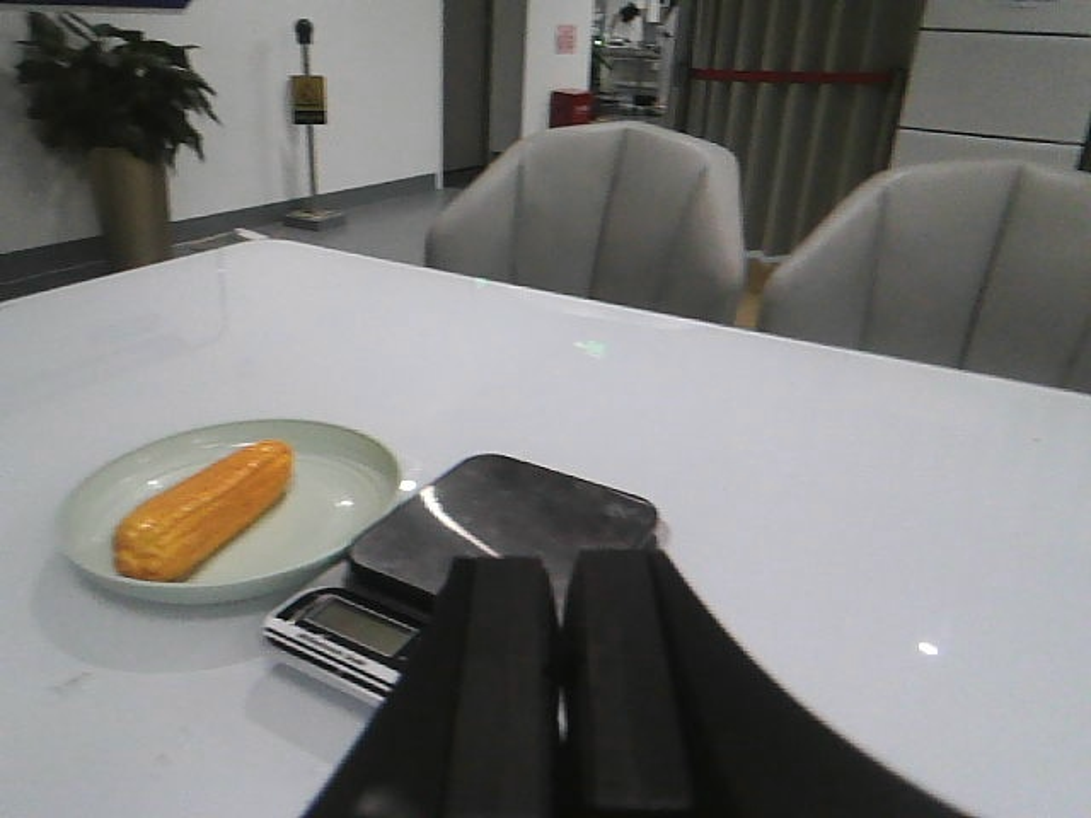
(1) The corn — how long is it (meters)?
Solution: 0.12 metres
